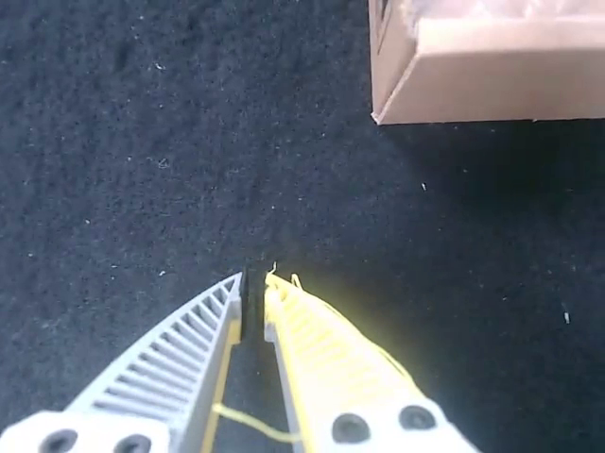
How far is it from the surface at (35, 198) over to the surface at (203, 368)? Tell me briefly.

9.5 centimeters

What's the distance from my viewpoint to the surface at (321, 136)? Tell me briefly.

14.2 centimeters from the camera.

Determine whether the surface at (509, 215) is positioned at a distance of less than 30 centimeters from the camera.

yes

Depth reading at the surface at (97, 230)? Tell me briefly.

Looks like 14.3 centimeters.

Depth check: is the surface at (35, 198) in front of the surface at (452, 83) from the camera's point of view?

no

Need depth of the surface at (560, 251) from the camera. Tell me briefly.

The surface at (560, 251) sits about 13.5 centimeters away.

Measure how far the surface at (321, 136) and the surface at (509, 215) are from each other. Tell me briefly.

~6.5 centimeters

